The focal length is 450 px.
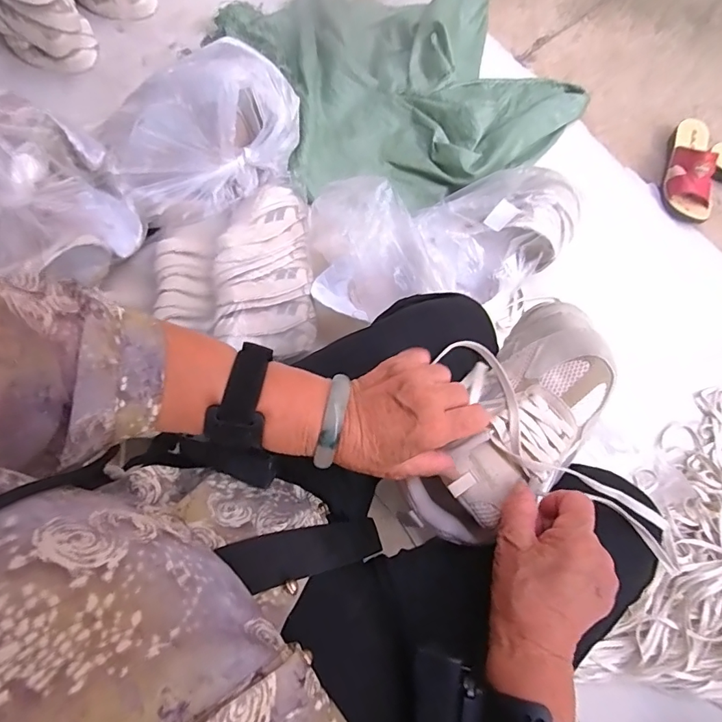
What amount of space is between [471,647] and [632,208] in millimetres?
911

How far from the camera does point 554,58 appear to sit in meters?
1.048

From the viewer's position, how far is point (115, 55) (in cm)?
108.5

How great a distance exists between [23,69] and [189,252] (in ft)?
2.691

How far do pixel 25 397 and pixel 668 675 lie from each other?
886 mm

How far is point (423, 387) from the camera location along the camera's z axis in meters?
0.308

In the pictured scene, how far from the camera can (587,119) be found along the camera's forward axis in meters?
0.965

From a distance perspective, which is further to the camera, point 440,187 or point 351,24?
point 351,24

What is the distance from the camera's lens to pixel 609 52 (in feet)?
3.442

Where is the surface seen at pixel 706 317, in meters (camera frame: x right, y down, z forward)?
(0.659, -0.083, 0.849)

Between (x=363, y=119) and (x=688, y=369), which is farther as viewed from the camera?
(x=363, y=119)

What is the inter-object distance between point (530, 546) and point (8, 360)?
1.044 ft

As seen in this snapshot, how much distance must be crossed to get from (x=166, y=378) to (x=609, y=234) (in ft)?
3.006

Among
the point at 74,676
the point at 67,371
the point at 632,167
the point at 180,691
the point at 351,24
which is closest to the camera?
the point at 74,676

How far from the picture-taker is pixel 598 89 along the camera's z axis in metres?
1.009

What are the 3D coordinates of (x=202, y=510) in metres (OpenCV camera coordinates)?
(-0.104, 0.098, 0.296)

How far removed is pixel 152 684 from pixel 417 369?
0.745ft

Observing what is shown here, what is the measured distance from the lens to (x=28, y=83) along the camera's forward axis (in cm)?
108.9

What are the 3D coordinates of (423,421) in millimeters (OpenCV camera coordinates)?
(41, 40, 293)

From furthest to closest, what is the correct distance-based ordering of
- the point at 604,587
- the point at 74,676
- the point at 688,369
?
the point at 688,369, the point at 604,587, the point at 74,676

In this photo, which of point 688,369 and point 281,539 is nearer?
point 281,539

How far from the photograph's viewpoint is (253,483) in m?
0.339

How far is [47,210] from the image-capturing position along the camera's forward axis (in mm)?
693
